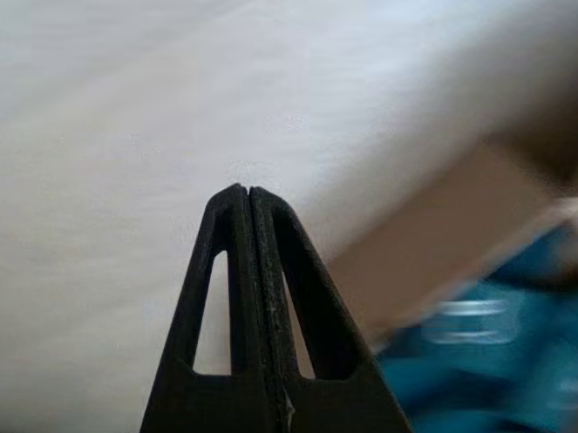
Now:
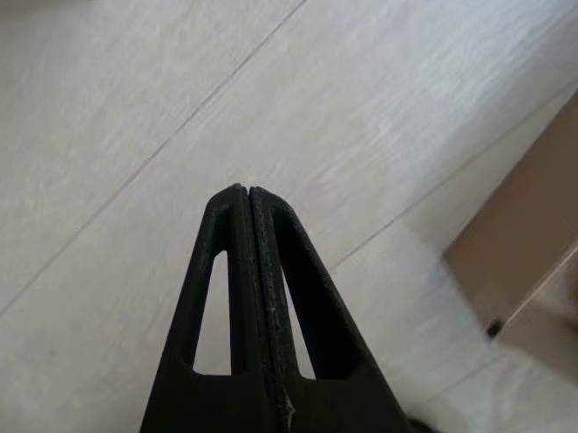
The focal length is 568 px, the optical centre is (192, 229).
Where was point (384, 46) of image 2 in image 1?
[213, 92]
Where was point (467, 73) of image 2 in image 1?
[282, 140]
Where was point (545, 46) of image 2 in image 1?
[352, 136]
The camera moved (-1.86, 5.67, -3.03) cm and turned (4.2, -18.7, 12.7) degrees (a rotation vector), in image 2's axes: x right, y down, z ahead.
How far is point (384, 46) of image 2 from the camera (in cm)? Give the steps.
In image 1: (213, 92)
Lens distortion: small
With the camera's turn undone = (213, 92) rotated by (-4.2, 18.7, -12.7) degrees = (376, 106)
Shift in y = 106 - 46 = 60 px
Pixels from centre = 106 - 229 = -123 px
Depth = (focal length * move down - pixels from centre * move ahead) / shift = (568 * 5.67 - (-123) * (-3.03)) / 60 = (3220.56 - 372.69) / 60 = 2847.87 / 60 = 47.5 cm
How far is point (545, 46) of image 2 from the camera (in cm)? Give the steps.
In image 1: (352, 136)
Lens distortion: too large to triangulate
Depth ≈ 45.2 cm
